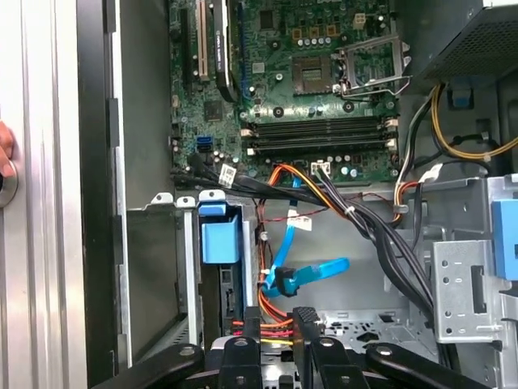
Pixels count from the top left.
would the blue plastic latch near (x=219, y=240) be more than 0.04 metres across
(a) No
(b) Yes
a
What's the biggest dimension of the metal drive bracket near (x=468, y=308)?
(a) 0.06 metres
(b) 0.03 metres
a
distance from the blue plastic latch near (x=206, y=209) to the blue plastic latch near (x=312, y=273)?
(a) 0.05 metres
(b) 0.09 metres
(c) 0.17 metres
b
